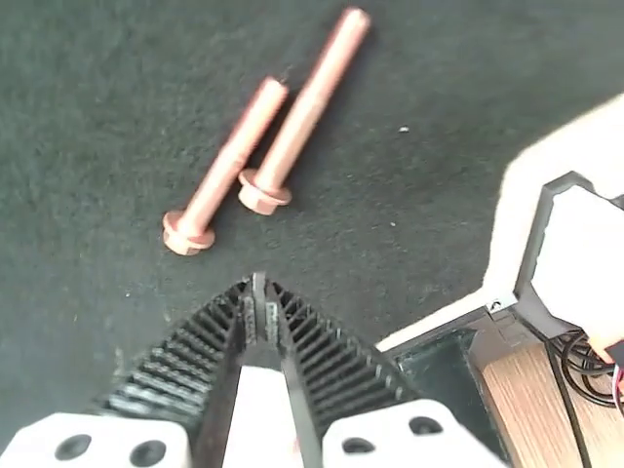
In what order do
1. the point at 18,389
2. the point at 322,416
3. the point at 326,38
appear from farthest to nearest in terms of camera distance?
1. the point at 18,389
2. the point at 326,38
3. the point at 322,416

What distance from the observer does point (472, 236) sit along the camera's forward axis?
0.615ft

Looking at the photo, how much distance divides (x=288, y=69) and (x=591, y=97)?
0.112m

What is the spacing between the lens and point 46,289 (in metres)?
0.201

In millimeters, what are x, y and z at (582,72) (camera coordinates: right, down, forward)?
(100, -55, 158)

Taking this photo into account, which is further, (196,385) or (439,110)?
(439,110)

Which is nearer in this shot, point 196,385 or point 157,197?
point 196,385

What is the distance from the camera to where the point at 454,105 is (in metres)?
0.161

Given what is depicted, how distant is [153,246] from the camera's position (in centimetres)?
18.9

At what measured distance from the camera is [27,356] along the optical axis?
8.67 inches

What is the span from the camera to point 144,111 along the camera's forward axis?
0.534 feet

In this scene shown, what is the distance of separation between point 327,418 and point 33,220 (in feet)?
0.528

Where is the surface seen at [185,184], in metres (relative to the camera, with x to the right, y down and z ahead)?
(-0.046, -0.017, 0.177)

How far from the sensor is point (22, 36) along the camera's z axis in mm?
153

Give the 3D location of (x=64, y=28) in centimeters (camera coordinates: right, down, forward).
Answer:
(-8.1, -6.7, 15.1)

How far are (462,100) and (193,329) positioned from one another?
0.122 metres

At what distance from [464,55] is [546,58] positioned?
2.9 centimetres

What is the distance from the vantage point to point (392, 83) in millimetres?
157

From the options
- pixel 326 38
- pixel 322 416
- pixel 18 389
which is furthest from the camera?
pixel 18 389

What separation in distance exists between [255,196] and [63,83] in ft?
0.260

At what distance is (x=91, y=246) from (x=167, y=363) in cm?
11.8

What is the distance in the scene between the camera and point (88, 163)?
0.173 m
